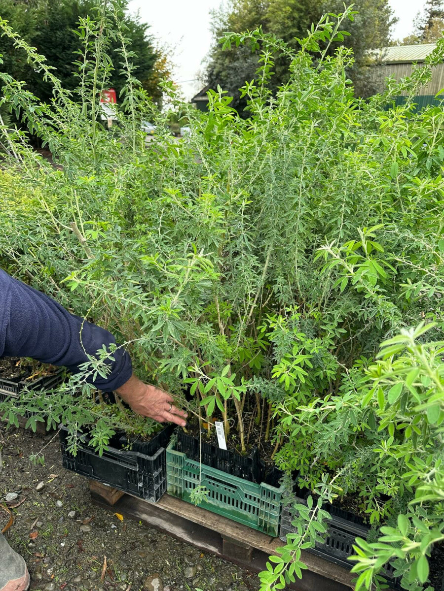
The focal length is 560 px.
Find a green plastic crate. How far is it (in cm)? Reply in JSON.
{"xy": [224, 492], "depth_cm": 148.8}
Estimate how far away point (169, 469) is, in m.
1.563
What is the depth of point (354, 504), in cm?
140.0
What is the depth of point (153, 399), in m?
1.467
